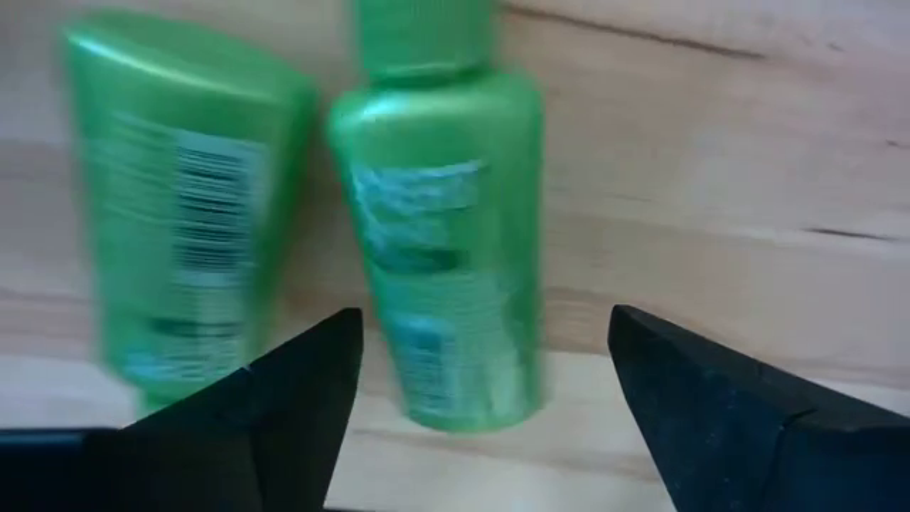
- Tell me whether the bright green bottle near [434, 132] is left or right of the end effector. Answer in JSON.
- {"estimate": "left"}
